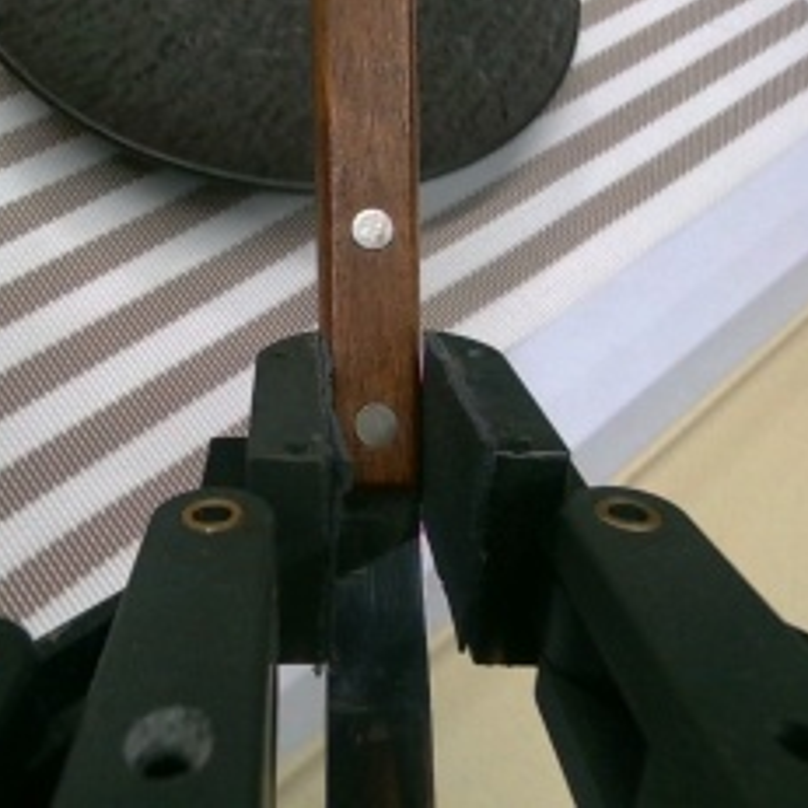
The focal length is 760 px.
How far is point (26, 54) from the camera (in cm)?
21.0
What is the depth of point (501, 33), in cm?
25.5
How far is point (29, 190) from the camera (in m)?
0.218
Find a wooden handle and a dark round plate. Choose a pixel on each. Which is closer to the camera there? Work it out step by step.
Wooden handle: pixel (386, 407), depth: about 10.0 cm
Dark round plate: pixel (159, 50), depth: about 23.1 cm
Compare the depths: 10.0 < 23.1
Closer to the camera: wooden handle
